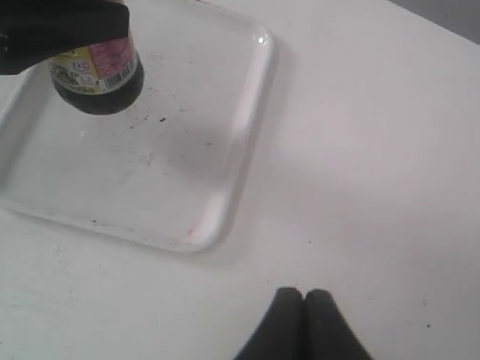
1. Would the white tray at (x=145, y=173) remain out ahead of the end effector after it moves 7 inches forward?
yes
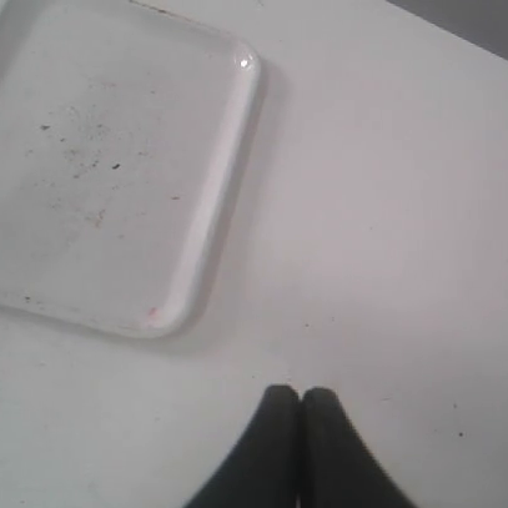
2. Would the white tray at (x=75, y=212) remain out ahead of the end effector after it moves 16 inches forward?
no
